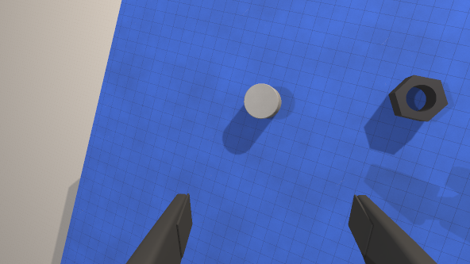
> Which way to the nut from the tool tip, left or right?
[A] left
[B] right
B
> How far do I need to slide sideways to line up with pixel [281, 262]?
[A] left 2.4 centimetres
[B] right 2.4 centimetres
B
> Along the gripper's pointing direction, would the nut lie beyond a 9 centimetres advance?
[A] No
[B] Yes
B
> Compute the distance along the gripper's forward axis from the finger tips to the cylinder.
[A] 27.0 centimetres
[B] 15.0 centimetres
B
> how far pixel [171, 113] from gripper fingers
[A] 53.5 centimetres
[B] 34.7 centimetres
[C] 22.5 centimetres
C
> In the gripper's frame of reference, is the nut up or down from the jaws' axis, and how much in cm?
Up 1.9 centimetres.
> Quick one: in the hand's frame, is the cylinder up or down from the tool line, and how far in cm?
Up 0.4 centimetres.
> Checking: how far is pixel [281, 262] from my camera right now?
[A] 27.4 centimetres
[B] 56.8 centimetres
A
